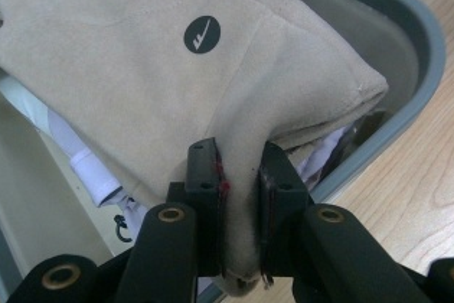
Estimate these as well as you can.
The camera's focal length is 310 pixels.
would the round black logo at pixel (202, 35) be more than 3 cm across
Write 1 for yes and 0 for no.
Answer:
0
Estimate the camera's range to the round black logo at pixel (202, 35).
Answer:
The round black logo at pixel (202, 35) sits about 11.6 cm away.
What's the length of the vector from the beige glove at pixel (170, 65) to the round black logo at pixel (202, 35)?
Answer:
It comes to 1.7 cm.
